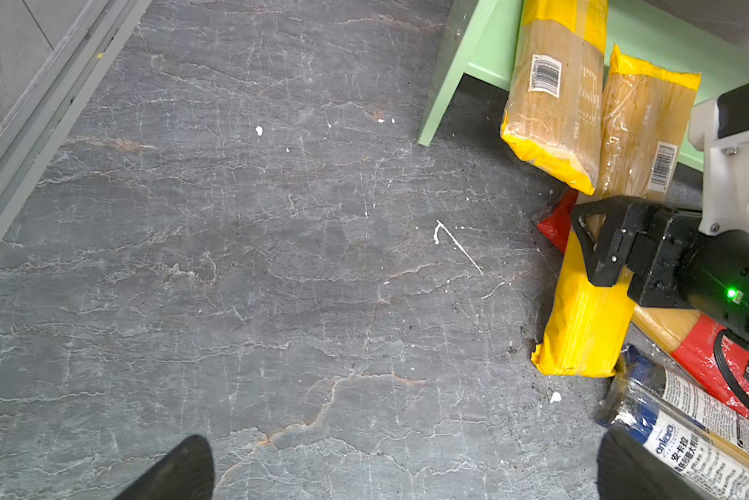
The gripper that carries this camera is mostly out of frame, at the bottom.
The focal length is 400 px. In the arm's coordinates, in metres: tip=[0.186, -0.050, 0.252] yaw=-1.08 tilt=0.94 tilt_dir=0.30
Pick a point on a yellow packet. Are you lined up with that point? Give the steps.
Yellow packet: pixel (551, 124)
Where the gripper would land, going straight down: (324, 447)
Gap right in the image ~ 0.136 m
Gap up in the image ~ 0.197 m
Image right, in the arm's axes = (cos(yaw), sin(yaw)) = (cos(-1.08), sin(-1.08)) = (0.471, -0.882)
Image up, in the arm's axes = (-sin(yaw), cos(yaw)) = (0.882, 0.471)
Move = gap right * image right + gap up * image up = 0.136 * (0.471, -0.882) + 0.197 * (0.882, 0.471) = (0.238, -0.027) m
Goal = tip + move = (0.186, -0.050) + (0.238, -0.027) = (0.424, -0.077) m
Length of the move = sqrt(0.238**2 + (-0.027)**2) = 0.240 m
Lined up (within 0.02 m)? 0.240 >= 0.02, so no
